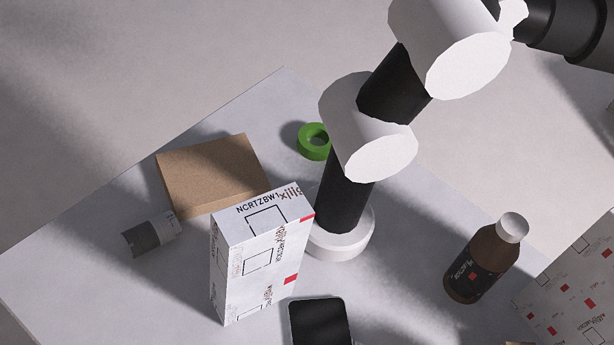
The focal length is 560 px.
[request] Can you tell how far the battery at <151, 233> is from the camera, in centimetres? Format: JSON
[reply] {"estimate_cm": 62.6}
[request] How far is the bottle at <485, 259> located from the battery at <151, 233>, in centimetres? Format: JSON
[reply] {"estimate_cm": 36.6}
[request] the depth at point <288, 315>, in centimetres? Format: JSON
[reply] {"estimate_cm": 61.7}
